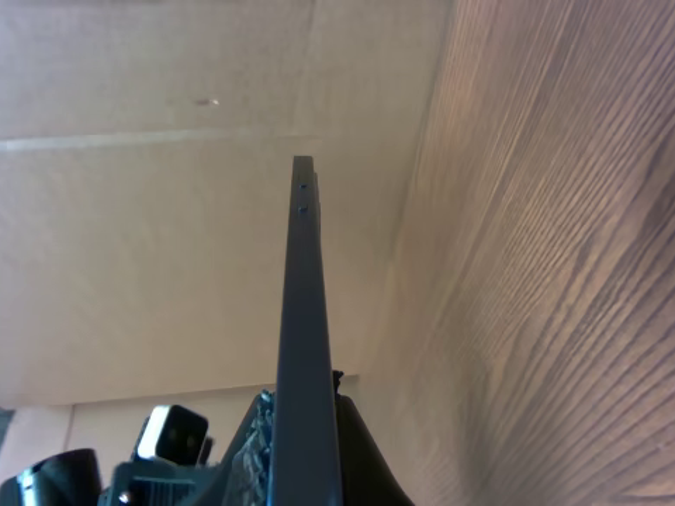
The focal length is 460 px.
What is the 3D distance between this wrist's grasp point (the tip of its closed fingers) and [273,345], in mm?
791

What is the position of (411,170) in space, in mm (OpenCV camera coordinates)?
(88, -99, 553)

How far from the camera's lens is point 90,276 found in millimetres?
621

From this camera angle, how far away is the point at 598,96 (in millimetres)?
251

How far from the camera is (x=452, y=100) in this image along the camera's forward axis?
16.80 inches

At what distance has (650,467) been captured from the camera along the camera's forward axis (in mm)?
243

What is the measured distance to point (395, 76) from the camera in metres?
0.457

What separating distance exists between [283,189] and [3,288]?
423 millimetres

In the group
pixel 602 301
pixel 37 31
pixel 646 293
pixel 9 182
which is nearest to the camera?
pixel 646 293

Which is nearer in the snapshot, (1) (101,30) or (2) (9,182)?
(1) (101,30)

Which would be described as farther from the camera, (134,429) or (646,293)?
(134,429)

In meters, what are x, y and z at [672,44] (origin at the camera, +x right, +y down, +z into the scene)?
(0.148, -0.092, 0.206)

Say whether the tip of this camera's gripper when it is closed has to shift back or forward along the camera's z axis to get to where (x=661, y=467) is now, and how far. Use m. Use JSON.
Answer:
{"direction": "forward", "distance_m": 0.141}

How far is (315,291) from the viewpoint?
0.095 m

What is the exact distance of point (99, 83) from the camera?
411 millimetres

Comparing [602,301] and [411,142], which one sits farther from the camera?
[411,142]

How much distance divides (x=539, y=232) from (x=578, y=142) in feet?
0.223

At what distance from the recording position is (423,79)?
18.28 inches

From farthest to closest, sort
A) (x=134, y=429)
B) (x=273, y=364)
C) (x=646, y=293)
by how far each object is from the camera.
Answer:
(x=134, y=429) → (x=273, y=364) → (x=646, y=293)

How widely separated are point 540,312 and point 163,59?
14.91 inches

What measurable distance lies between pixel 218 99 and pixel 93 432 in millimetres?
888

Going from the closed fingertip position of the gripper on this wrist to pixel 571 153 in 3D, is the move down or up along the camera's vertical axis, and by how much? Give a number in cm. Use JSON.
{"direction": "up", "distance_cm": 9.3}

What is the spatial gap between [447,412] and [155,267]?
42.6 cm

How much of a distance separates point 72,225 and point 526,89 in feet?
1.682

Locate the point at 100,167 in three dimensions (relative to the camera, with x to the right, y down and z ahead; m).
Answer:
(-0.258, -0.093, 0.483)

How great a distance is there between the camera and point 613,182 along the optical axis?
0.247 meters

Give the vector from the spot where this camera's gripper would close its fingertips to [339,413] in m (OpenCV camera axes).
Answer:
(0.005, -0.006, -0.014)
